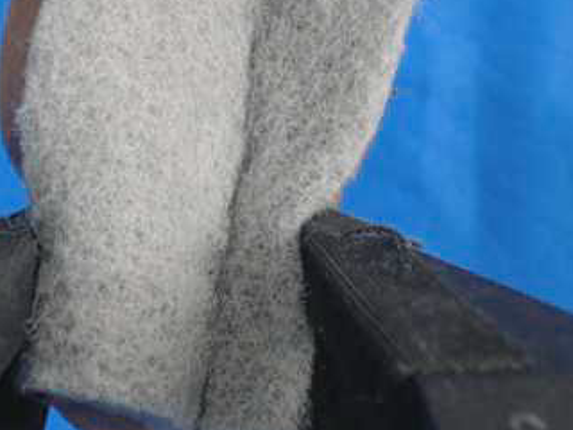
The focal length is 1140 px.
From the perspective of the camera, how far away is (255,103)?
13.0cm

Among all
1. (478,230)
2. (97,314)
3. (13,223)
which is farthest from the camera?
(478,230)

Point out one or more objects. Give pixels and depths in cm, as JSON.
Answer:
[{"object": "sponge", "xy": [221, 61], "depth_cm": 12.8}]

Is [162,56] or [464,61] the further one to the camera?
[464,61]

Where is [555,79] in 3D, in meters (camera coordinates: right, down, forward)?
(0.071, -0.036, 0.311)

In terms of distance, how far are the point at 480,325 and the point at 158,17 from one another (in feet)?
0.157

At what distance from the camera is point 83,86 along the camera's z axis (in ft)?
0.394

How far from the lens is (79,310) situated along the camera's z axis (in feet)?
0.391

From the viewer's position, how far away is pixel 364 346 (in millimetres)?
111

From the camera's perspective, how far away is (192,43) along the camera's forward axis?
0.125m

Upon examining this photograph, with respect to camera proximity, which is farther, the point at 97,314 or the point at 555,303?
the point at 555,303

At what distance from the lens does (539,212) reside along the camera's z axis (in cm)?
29.9

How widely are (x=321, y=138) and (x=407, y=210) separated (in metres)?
0.165

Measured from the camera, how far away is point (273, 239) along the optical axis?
0.422 ft

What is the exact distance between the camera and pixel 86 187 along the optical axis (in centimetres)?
12.0

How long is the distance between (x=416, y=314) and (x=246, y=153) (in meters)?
0.031

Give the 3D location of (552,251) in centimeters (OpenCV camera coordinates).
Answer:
(6.7, 0.9, 29.7)
